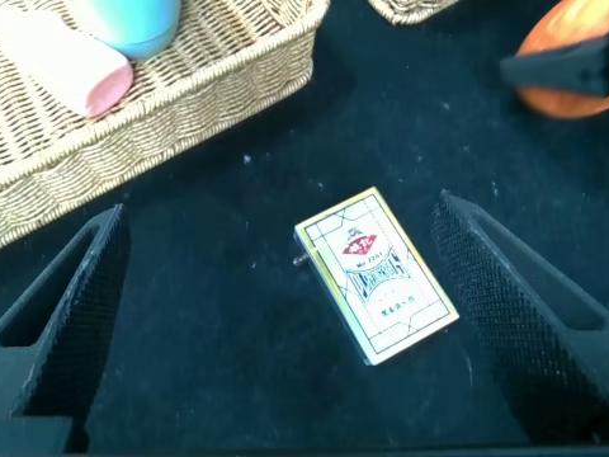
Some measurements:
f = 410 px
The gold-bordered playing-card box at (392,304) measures 6.2 centimetres across.
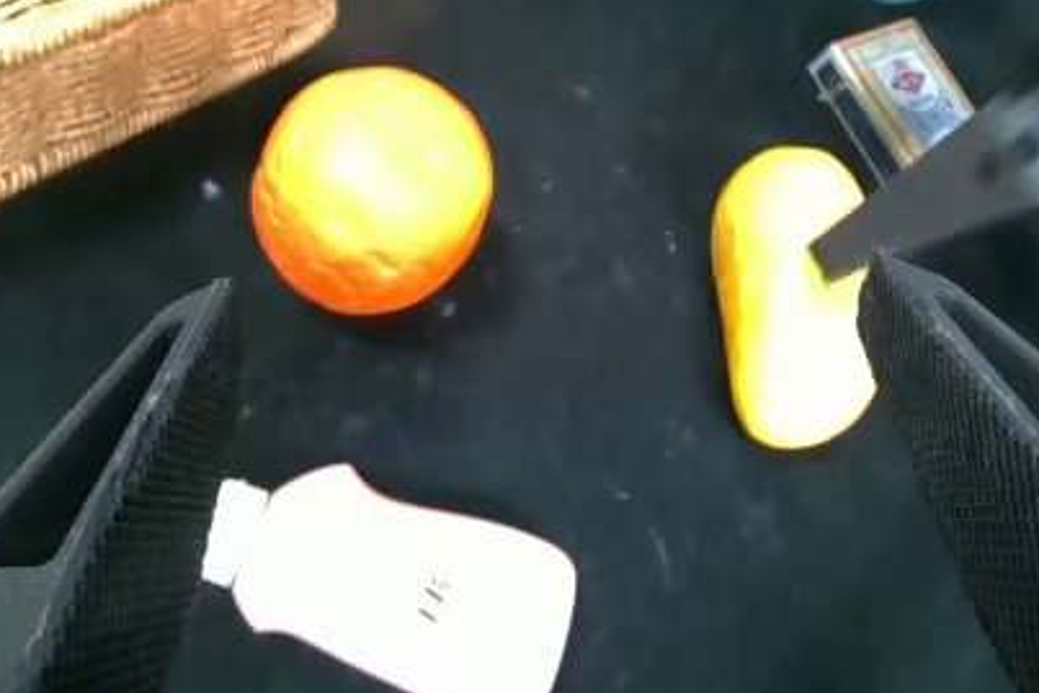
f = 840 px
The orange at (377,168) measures 6.7 centimetres across.
